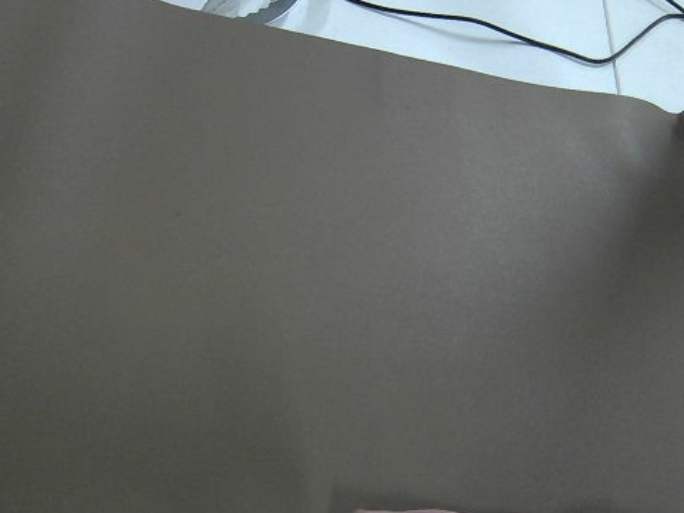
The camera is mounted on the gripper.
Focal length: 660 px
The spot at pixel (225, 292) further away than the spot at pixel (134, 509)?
yes
